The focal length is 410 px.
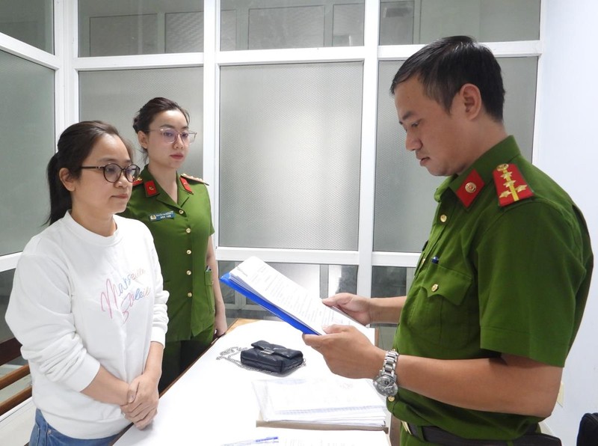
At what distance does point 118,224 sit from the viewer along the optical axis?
1.39 meters

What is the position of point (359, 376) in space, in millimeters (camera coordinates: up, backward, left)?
(-310, -830, -123)

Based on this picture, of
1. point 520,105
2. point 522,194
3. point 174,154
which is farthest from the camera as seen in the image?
point 520,105

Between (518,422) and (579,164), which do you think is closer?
(518,422)

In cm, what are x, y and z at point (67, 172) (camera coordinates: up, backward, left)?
(15, -126, 71)

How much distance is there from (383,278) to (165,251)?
161 cm

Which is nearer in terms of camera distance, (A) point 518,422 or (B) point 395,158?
(A) point 518,422

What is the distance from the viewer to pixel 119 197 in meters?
1.31

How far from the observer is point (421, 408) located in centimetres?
86

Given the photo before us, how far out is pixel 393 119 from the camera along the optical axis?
109 inches

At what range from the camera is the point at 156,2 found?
9.52ft

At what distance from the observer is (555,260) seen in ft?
2.12

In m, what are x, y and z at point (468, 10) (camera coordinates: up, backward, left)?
(1.37, -2.65, -1.09)

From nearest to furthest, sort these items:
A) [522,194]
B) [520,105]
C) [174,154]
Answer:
[522,194] → [174,154] → [520,105]

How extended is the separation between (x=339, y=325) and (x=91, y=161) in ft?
3.04

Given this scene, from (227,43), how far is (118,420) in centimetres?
248

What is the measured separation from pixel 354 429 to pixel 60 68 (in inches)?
121

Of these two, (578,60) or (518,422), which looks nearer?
(518,422)

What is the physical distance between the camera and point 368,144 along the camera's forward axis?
2.75 metres

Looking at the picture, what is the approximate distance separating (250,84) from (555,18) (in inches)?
75.5

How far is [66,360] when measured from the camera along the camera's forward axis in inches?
42.8

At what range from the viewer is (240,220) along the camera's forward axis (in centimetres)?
294

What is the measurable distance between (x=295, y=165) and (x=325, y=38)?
0.87 m
